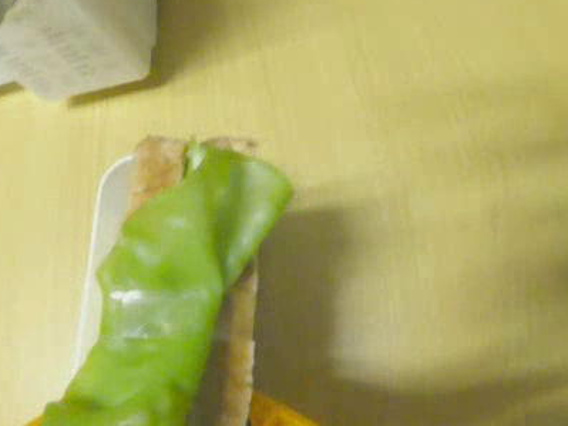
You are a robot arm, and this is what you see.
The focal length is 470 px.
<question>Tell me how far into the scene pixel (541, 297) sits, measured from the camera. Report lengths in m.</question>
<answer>0.200 m</answer>
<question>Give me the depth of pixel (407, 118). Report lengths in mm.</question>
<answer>240 mm</answer>
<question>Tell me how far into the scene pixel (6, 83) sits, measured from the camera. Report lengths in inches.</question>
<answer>12.0 in</answer>
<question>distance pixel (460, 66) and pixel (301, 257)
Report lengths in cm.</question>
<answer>15.7 cm</answer>
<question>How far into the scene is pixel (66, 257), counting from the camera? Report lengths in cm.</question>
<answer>24.6 cm</answer>
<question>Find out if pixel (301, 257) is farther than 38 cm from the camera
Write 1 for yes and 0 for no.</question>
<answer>0</answer>
